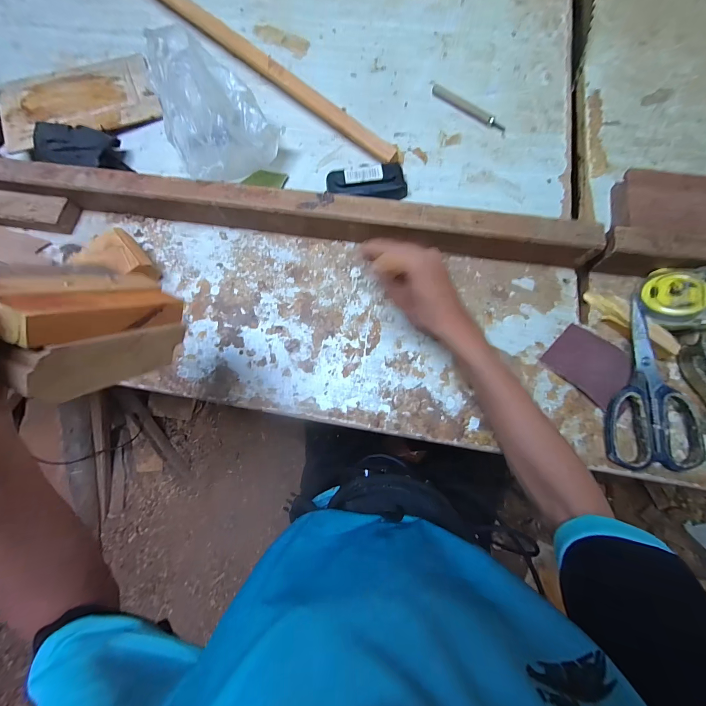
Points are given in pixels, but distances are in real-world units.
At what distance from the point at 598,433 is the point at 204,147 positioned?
552 millimetres

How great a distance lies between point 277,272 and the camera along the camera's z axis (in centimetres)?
41.4

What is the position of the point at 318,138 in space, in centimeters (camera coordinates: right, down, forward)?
(-5.1, -32.2, 47.6)

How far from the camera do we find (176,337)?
25.6 centimetres

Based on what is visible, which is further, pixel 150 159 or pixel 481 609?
pixel 150 159

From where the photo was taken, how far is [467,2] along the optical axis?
55.3 centimetres

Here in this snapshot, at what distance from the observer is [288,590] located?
0.844ft

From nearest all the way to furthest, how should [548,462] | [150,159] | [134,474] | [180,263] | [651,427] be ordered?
[548,462], [651,427], [180,263], [150,159], [134,474]

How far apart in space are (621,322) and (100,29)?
3.092ft

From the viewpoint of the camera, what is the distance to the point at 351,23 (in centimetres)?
55.0

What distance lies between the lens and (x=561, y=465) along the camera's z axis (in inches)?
11.05

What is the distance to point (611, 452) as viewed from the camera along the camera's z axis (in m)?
0.329

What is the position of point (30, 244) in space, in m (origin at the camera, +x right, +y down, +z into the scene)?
(-0.446, -0.150, 0.439)

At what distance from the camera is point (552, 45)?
1.692 ft

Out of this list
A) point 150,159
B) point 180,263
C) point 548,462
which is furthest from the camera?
point 150,159

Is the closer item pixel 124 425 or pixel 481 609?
pixel 481 609

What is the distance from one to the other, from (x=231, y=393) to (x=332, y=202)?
25.8 centimetres

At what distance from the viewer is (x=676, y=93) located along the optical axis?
18.92 inches

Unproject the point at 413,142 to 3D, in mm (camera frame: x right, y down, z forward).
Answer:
(89, -311, 468)

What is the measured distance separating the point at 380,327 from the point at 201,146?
304mm

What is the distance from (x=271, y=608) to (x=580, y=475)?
10.98 inches

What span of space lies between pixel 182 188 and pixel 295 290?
0.612 ft

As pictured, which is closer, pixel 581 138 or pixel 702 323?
pixel 702 323
